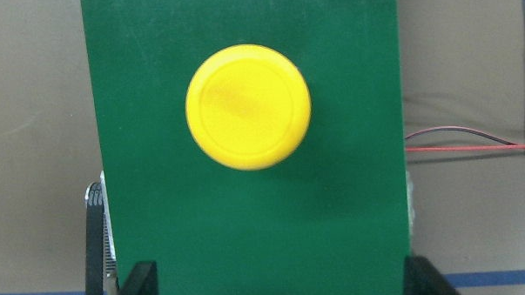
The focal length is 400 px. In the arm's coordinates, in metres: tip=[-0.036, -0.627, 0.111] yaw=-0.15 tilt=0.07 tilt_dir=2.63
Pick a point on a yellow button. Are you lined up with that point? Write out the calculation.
Yellow button: pixel (247, 96)
Going straight down, the gripper lands at: (278, 235)
Offset right in the image ≈ -0.010 m
Offset up in the image ≈ 0.069 m
Image right, in the arm's axes = (cos(yaw), sin(yaw)) = (cos(-0.15), sin(-0.15)) = (0.989, -0.149)
Image up, in the arm's axes = (-sin(yaw), cos(yaw)) = (0.149, 0.989)
Move = offset right × image right + offset up × image up = -0.010 × (0.989, -0.149) + 0.069 × (0.149, 0.989) = (0.000, 0.070) m
Goal = tip + move = (-0.036, -0.627) + (0.000, 0.070) = (-0.036, -0.557) m
Distance to move = √(0.000² + 0.070²) = 0.070 m
Lined up (within 0.02 m)? 0.070 ≥ 0.02, so no
